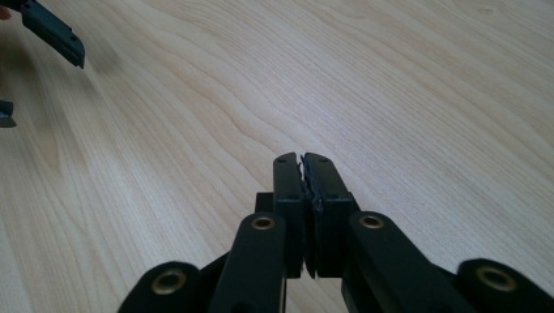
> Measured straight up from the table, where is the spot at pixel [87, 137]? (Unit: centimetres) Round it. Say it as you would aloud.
Zero centimetres
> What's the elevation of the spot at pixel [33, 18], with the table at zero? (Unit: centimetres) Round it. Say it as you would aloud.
Five centimetres
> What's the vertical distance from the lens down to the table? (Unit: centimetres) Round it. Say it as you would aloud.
Fifteen centimetres
